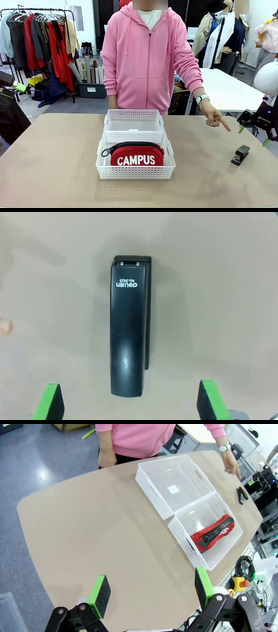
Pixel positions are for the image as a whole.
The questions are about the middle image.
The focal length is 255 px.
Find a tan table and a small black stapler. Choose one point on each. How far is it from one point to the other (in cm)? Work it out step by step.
Tan table: pixel (239, 248), depth ≈ 20.3 cm
Small black stapler: pixel (130, 327), depth ≈ 20.2 cm
Difference across the image ≈ 11.8 cm
Depth difference = 20.3 - 20.2 = 0.1 cm
Total distance = √(difference across the image² + depth difference²) = √(11.8² + 0.1²) = 11.8 cm
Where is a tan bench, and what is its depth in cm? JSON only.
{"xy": [43, 213], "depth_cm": 21.2}
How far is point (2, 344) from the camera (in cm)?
28.7
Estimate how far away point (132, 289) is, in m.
0.20
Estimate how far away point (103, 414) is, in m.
0.31
